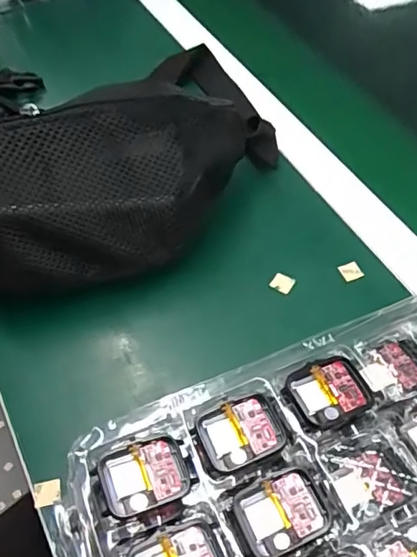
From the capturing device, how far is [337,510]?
0.237m

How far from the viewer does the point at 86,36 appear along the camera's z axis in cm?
66.1

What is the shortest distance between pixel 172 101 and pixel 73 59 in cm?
33.4

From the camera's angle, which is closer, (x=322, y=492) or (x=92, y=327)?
(x=322, y=492)

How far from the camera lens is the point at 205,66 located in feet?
1.937

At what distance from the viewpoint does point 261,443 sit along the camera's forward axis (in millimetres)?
265

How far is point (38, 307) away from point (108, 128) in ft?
0.438

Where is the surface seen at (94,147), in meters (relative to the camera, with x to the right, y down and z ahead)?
(-0.075, -0.083, 0.367)

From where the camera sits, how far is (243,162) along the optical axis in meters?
0.458

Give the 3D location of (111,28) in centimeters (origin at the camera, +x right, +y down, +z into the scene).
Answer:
(-11.0, -28.0, 65.9)

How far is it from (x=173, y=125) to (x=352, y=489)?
0.271m

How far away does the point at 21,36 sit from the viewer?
0.670 meters

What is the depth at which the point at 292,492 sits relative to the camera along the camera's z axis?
0.246 m

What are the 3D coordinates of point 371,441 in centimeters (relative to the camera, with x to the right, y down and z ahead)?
(8.9, 8.9, 26.9)

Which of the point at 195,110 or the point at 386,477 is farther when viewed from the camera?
the point at 195,110

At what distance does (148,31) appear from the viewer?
2.133ft

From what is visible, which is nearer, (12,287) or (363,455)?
(363,455)

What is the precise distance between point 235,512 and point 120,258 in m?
0.204

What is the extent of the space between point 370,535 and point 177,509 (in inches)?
3.79

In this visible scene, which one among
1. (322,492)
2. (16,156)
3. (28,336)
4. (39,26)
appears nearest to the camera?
(322,492)

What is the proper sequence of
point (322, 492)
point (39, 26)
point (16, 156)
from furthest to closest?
point (39, 26), point (16, 156), point (322, 492)

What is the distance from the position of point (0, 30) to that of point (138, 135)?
39.3 centimetres

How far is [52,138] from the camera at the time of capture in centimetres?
35.7
